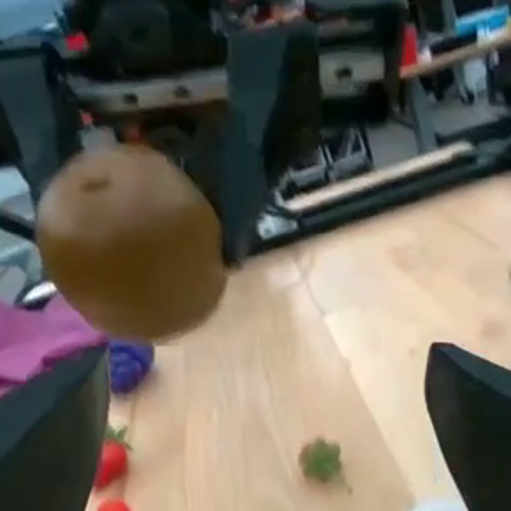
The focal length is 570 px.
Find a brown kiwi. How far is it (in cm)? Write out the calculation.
Location: (129, 225)
Opposite edges: (66, 162), (197, 326)
Size in pixels = sqrt((197 - 66)^2 + (326 - 162)^2) = 210 px
True size ≈ 5.8 cm
Depth = focal length * true size / size in pixels = 570 * 5.8 / 210 = 15.7 cm
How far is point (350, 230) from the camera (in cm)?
72.8
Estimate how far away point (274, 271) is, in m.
0.692
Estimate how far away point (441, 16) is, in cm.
428.3
